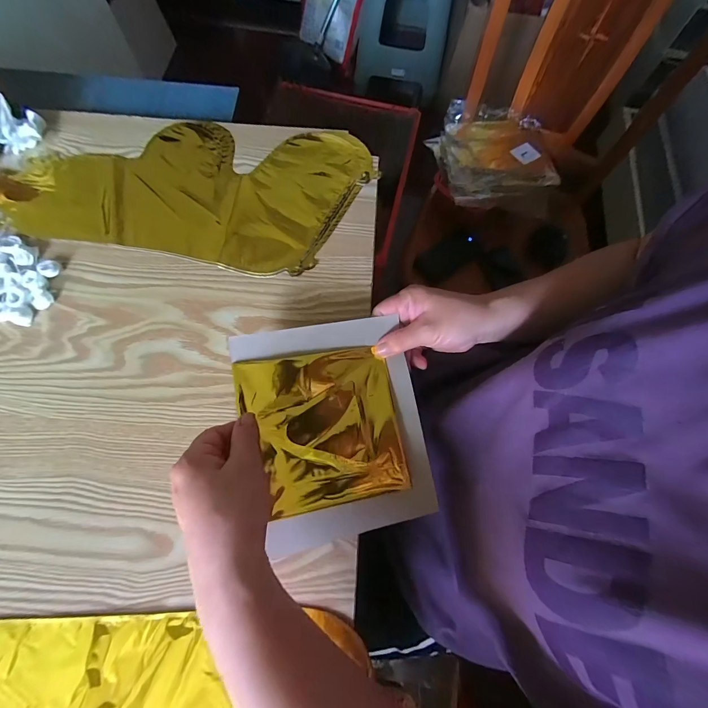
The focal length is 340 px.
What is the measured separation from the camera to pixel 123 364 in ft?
1.142

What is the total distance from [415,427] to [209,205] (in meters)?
0.353

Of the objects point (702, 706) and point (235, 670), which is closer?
point (702, 706)

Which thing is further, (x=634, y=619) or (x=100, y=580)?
(x=100, y=580)

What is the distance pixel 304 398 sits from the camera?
310 millimetres

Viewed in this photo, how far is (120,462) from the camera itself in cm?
31.8

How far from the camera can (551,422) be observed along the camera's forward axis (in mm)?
223

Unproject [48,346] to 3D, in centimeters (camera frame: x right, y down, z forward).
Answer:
(-31.7, -0.8, 35.2)

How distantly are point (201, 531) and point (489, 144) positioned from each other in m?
0.931

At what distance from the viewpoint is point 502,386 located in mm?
278

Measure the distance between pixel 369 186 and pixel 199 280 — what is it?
0.235 meters

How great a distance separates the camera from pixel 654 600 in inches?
6.00

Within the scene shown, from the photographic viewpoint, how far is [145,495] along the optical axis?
309mm

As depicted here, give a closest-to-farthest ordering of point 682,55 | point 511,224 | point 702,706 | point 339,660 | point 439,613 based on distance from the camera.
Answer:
point 702,706, point 339,660, point 439,613, point 511,224, point 682,55

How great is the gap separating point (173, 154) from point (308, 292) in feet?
0.858

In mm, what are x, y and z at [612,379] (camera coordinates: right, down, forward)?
(155, 15, 204)

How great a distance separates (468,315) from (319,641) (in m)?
0.270

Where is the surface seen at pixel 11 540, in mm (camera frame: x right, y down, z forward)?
(-299, 162, 297)

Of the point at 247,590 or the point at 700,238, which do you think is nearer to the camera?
the point at 247,590

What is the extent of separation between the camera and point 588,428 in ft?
0.676

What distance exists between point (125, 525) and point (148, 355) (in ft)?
0.519

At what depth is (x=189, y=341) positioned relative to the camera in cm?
35.7

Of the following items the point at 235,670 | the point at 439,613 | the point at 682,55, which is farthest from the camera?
the point at 682,55
